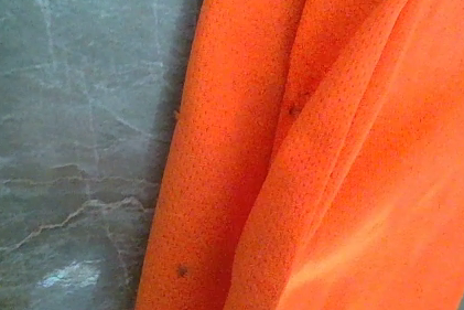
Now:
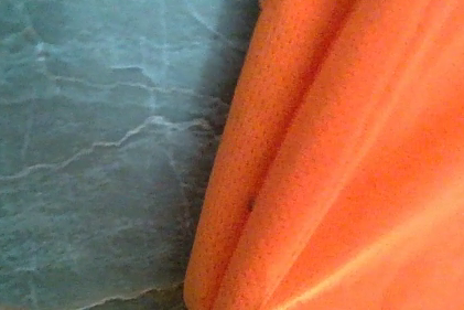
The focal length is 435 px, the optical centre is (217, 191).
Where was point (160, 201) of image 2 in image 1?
[101, 266]
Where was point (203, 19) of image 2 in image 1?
[126, 121]
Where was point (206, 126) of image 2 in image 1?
[136, 202]
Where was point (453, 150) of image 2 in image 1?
[356, 200]
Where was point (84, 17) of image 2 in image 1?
[26, 132]
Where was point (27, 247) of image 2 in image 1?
out of view
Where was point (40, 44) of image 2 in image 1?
out of view
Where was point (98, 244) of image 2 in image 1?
[50, 305]
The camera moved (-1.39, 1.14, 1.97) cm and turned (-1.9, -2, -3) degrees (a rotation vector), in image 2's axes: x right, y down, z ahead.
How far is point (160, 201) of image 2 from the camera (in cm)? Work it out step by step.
In image 1: (101, 266)
Lens distortion: small
With the camera's turn undone = (101, 266) rotated by (1.9, 2, 3) degrees = (114, 245)
Disparity in x = 114 - 160 = -46 px
Pixels from centre = 114 - 217 = -103 px
Depth = (focal length × move right - pixels from centre × move ahead) / disparity = (435 × (-1.39) - (-103) × 1.97) / (-46) = (-604.65 - (-202.91)) / (-46) = -401.74 / (-46) = 8.7 cm
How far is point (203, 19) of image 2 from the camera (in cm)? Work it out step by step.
In image 1: (126, 121)
Lens distortion: small
With the camera's turn undone = (126, 121) rotated by (1.9, 2, 3) degrees = (145, 102)
Disparity in y = 102 - 19 = 83 px
Pixels from centre = 102 - 191 = -89 px
Depth = (focal length × move down - pixels from centre × move ahead) / disparity = (435 × 1.14 - (-89) × 1.97) / 83 = (495.9 - (-175.33)) / 83 = 671.23 / 83 = 8.1 cm
